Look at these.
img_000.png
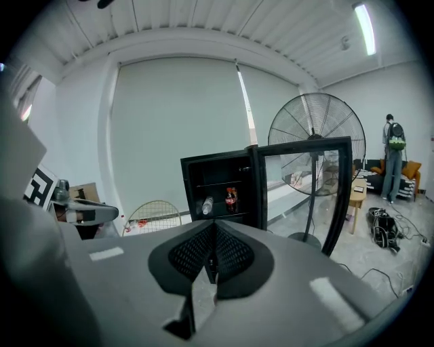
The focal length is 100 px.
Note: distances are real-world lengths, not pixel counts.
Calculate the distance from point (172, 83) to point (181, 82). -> around 106 millimeters
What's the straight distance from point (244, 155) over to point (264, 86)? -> around 1650 millimeters
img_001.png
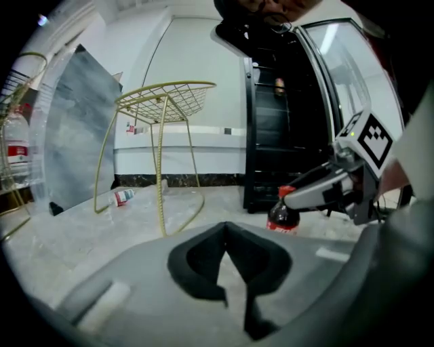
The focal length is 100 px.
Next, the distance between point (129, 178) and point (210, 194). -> around 601 millimeters
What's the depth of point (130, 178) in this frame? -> around 586 millimeters
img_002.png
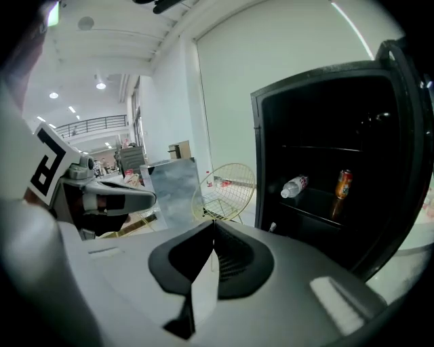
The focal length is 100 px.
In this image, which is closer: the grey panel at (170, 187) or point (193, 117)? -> the grey panel at (170, 187)
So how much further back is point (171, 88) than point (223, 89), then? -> around 232 millimeters
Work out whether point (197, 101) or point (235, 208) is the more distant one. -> point (197, 101)
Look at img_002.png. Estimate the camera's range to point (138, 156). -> around 1742 millimeters
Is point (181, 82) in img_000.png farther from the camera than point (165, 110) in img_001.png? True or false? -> true
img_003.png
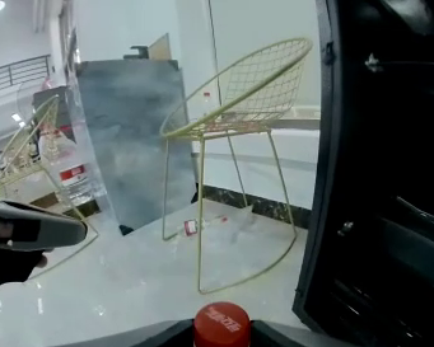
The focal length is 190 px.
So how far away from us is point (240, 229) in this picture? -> around 762 millimeters
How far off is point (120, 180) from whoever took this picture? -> around 831 millimeters
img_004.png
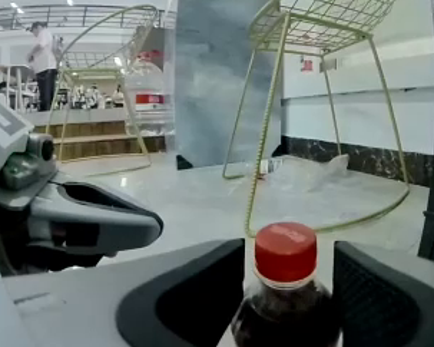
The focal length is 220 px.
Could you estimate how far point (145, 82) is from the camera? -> around 1251 millimeters
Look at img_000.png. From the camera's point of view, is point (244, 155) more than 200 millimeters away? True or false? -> true
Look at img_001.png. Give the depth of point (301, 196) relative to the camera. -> around 123 millimeters
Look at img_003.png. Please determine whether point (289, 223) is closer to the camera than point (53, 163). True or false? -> true
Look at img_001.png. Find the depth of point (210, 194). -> around 566 millimeters
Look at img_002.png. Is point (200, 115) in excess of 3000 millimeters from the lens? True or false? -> false
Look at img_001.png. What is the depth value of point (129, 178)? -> around 585 millimeters
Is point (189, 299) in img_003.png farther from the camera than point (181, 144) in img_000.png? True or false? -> false
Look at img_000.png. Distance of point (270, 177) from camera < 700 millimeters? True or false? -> true
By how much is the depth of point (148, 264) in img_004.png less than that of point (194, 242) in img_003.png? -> 646 millimeters
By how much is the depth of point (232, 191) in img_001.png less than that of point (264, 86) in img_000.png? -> 675 millimeters
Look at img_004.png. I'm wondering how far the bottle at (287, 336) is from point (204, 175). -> around 692 millimeters
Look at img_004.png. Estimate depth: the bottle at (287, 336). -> around 99 millimeters
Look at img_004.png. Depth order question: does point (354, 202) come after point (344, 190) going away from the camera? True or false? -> false
